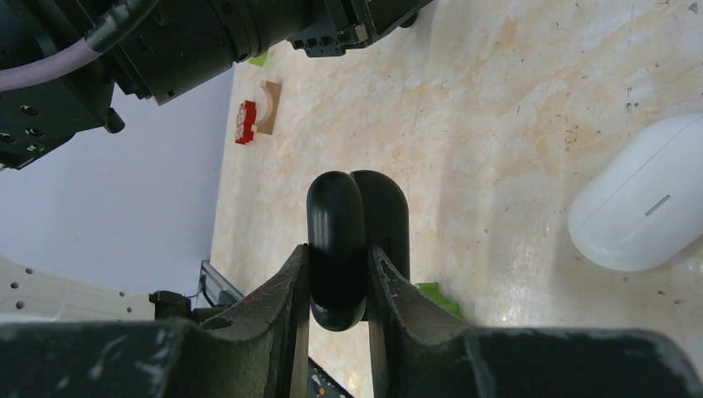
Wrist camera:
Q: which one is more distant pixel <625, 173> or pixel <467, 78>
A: Pixel <467, 78>.
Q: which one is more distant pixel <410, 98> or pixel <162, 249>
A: Pixel <162, 249>.
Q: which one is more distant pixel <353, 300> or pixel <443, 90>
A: Pixel <443, 90>.
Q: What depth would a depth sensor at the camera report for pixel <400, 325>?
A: 7.0 cm.
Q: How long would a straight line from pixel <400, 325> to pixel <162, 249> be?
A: 83.0 cm.
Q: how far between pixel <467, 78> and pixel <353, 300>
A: 17.5 cm.
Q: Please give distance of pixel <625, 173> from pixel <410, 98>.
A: 17.4 cm.
